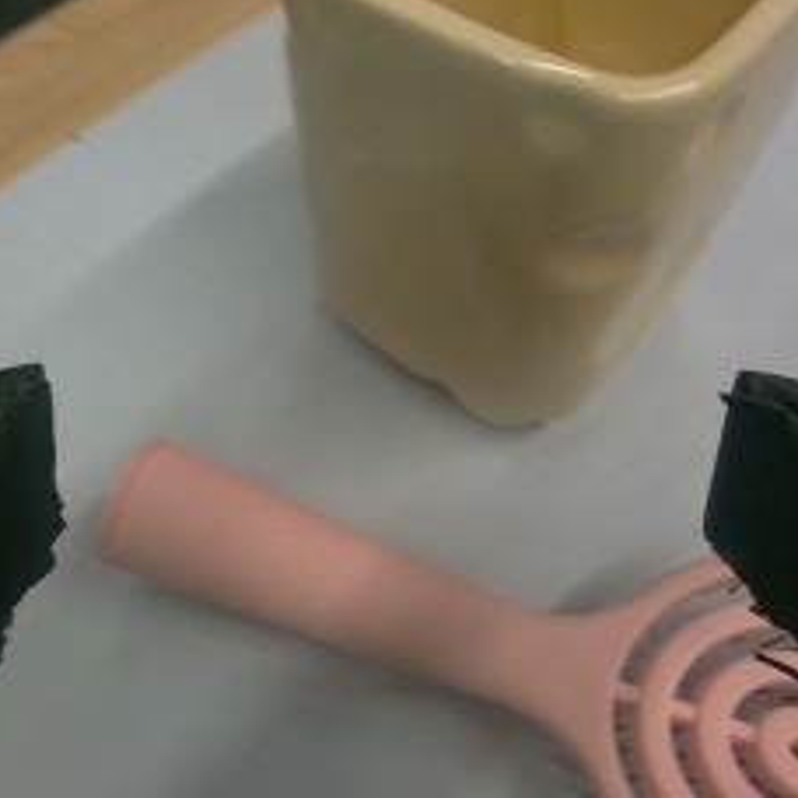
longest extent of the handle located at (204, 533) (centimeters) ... 8.5
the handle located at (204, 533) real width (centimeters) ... 2.4
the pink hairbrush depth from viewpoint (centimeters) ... 13.8
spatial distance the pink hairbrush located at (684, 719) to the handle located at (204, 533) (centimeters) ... 9.7
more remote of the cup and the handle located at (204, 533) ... handle
